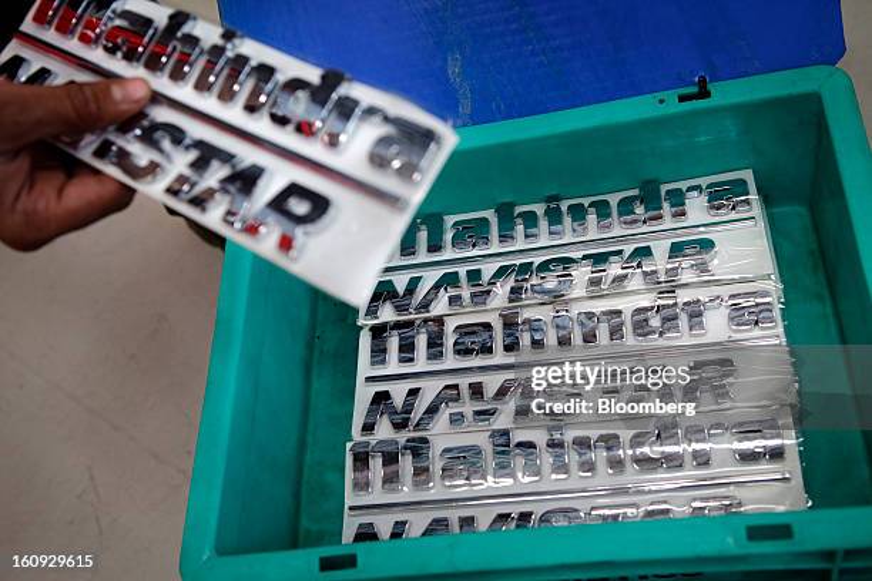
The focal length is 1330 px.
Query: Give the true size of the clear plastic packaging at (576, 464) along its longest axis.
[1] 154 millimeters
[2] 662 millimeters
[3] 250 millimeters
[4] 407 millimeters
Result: 3
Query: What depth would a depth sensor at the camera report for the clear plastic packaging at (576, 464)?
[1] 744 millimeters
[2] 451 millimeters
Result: 1
